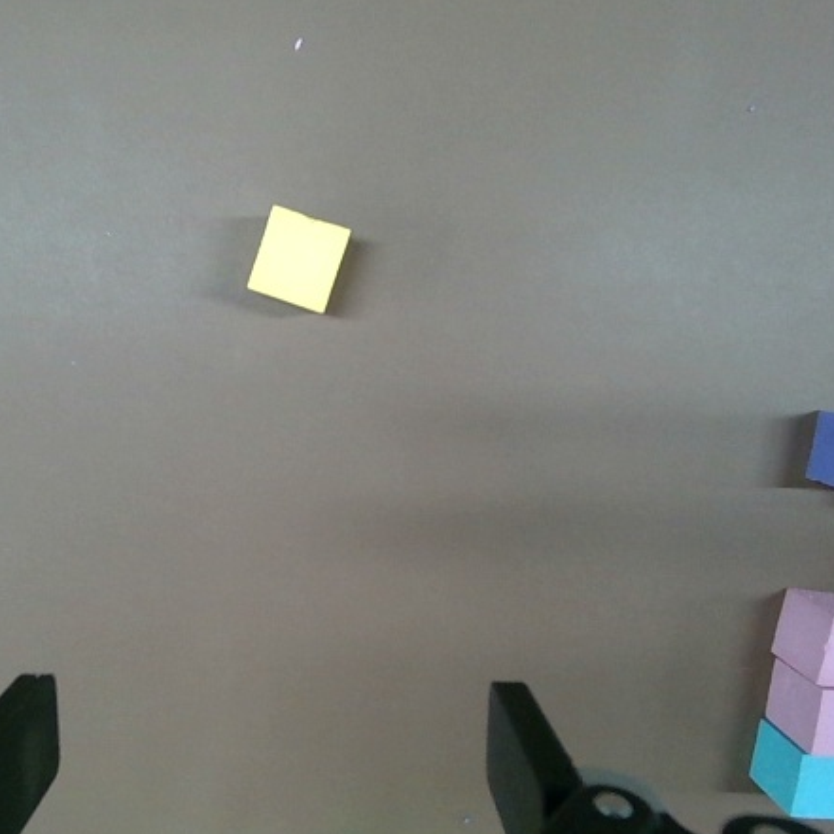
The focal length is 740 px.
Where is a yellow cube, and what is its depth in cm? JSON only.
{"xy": [303, 246], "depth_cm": 52.9}
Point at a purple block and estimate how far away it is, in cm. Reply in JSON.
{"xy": [833, 634], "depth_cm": 59.1}
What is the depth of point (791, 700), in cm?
63.4
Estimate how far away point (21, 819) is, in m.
0.133
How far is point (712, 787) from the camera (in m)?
0.679
